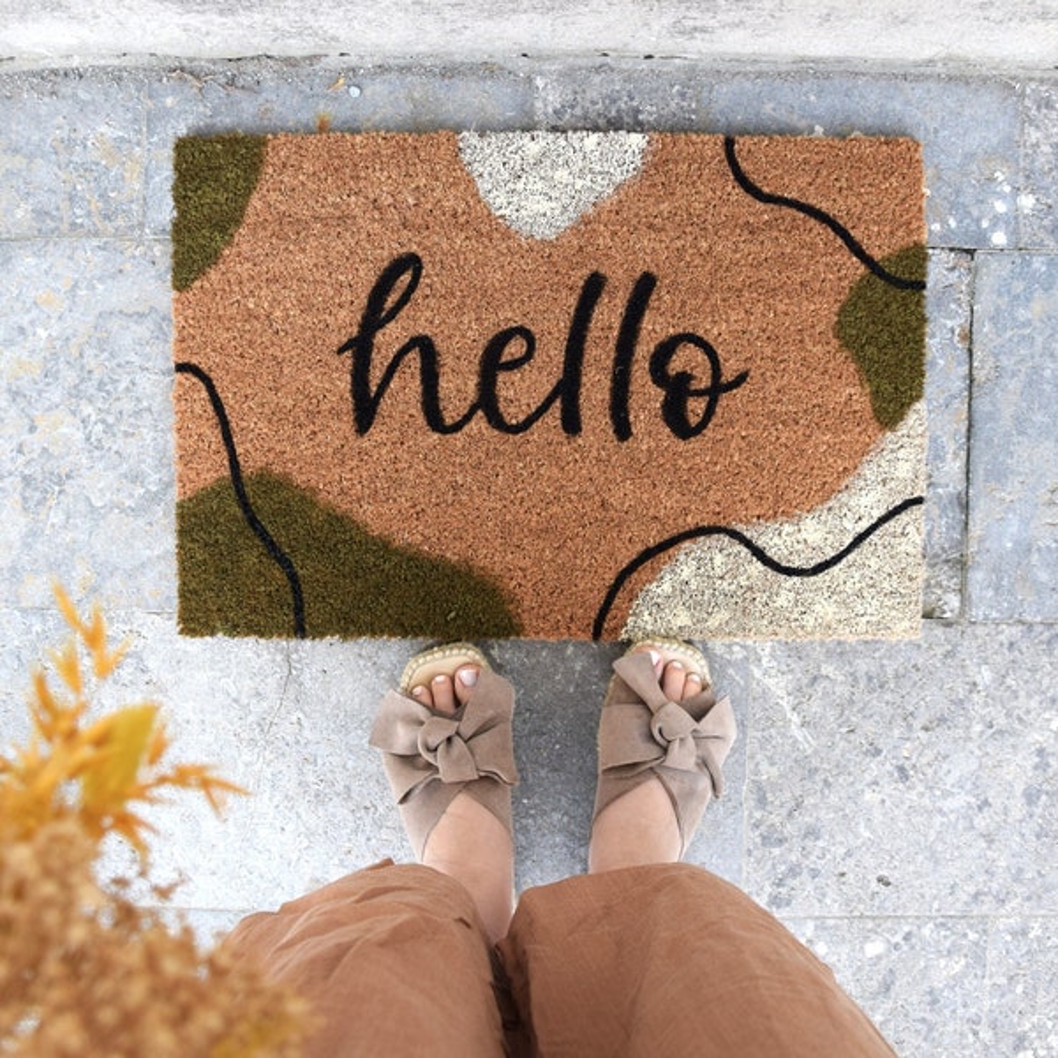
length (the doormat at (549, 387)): 0.589m
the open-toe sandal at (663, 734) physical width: 0.108m
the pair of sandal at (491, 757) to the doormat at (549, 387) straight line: 0.298m
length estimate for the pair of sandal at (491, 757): 0.288m
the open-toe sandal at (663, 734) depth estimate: 1.089m
